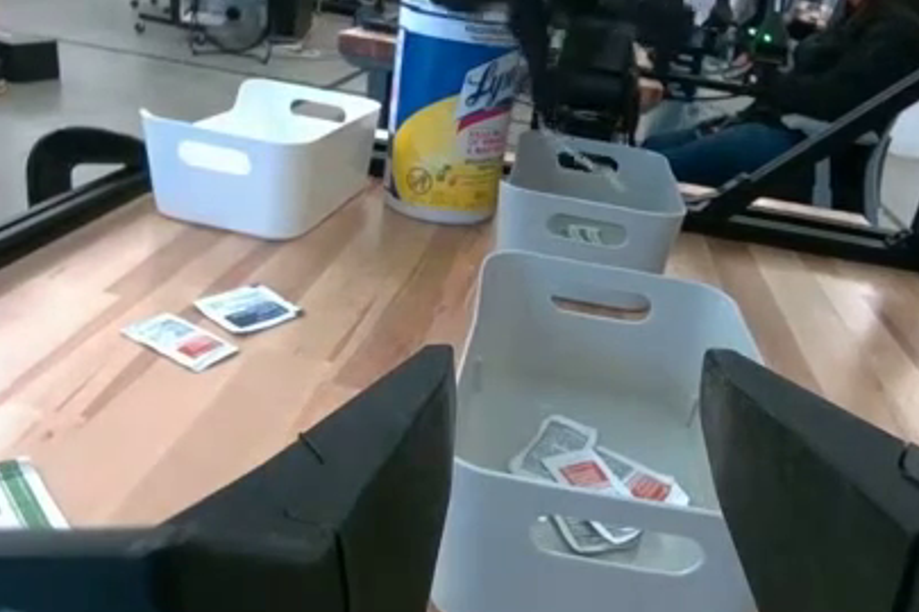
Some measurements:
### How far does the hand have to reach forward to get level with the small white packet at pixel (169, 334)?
Approx. 31cm.

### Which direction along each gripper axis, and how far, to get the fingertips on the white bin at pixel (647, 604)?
Right by 3cm, down by 16cm, forward by 11cm.

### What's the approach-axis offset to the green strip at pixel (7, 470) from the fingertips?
Approx. 18cm.

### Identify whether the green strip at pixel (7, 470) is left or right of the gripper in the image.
Left.

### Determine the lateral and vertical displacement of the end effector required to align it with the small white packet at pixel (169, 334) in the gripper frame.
Left by 23cm, down by 14cm.

